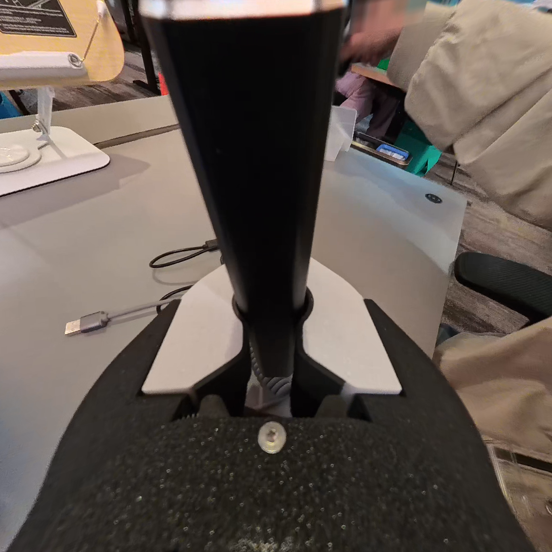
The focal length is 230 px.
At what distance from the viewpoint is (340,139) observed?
457 mm

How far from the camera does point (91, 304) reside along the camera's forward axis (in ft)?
0.737

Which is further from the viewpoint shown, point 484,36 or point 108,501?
point 484,36

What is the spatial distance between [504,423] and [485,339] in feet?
0.311

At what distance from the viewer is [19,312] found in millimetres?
209

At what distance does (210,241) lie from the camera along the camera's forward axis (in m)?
0.292

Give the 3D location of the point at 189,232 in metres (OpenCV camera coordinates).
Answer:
(-0.115, -0.058, 0.306)

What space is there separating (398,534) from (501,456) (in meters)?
0.257

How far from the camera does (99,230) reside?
28.4cm

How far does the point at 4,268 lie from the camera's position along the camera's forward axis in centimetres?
23.3

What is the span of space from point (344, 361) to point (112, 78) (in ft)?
1.433

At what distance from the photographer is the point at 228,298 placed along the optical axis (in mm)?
94

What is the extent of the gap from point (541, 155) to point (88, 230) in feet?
1.707

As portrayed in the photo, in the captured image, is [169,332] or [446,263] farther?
[446,263]

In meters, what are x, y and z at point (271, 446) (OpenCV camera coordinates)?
(-0.001, 0.038, 0.052)

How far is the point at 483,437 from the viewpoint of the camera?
21.0 cm

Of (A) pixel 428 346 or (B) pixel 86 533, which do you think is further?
(A) pixel 428 346

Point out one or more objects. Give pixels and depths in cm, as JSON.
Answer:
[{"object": "bare silver plug", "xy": [86, 322], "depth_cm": 20.7}, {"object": "grey table", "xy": [74, 239], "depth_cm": 27.0}]
